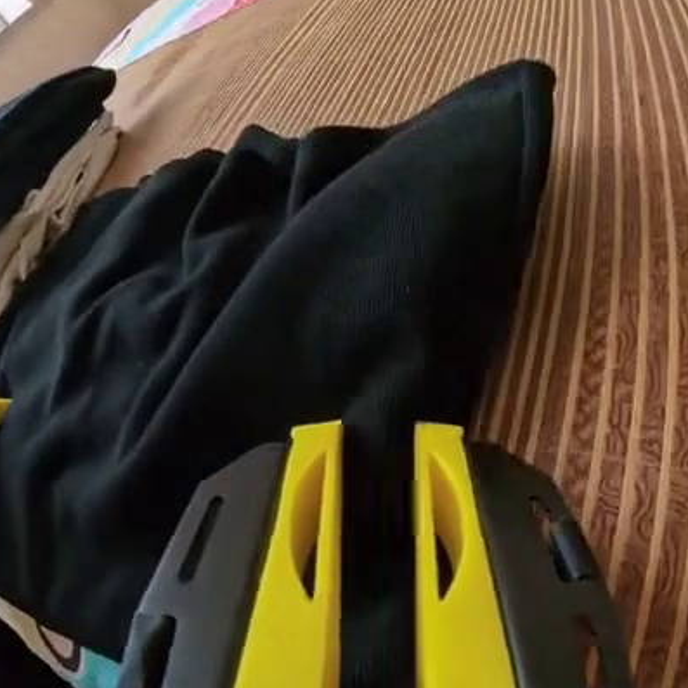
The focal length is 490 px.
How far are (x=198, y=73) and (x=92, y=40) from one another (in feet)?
3.99

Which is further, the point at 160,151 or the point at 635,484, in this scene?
the point at 160,151

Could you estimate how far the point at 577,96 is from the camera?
0.898ft

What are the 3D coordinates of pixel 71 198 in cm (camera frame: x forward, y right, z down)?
(50.9, -31.0, -17.7)

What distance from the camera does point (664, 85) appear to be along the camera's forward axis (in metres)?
0.25

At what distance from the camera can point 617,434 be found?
163mm

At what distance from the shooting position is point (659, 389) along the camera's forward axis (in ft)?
0.54

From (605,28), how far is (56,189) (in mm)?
552

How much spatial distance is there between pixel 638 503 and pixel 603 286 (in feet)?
0.32

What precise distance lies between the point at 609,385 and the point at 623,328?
2.8 centimetres

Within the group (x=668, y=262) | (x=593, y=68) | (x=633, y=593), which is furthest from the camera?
(x=593, y=68)

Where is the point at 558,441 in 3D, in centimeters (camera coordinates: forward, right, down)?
(17.1, 8.2, 3.5)

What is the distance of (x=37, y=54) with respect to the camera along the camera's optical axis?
1281mm

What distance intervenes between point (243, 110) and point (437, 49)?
0.19 meters

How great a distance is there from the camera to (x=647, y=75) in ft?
0.86

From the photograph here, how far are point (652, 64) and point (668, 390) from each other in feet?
0.82

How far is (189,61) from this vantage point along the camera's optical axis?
0.66m

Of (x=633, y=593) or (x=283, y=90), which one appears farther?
(x=283, y=90)

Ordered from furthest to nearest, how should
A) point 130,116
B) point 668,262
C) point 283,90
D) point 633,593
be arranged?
point 130,116, point 283,90, point 668,262, point 633,593

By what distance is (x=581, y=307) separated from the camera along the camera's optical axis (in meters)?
0.20

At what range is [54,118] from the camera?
503mm

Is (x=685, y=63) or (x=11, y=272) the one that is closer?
(x=685, y=63)

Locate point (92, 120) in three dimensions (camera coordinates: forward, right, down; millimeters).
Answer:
(578, -331, -308)
